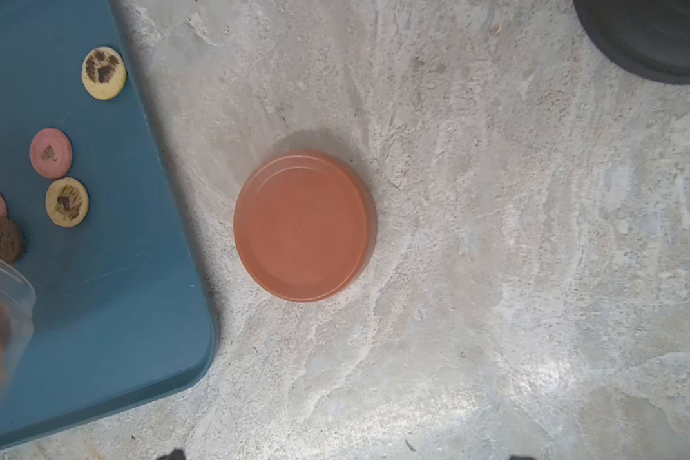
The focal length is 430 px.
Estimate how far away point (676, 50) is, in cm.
21.0
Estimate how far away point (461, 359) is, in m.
0.254
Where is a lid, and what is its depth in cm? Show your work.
Location: (305, 214)
Endpoints: (234, 226), (375, 226)
Apparent size = 375 - 234 = 141 px
Real size ≈ 8.4 cm
Depth = focal length * real size / apparent size = 430 * 8.4 / 141 = 25.6 cm
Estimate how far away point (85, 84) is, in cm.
28.2
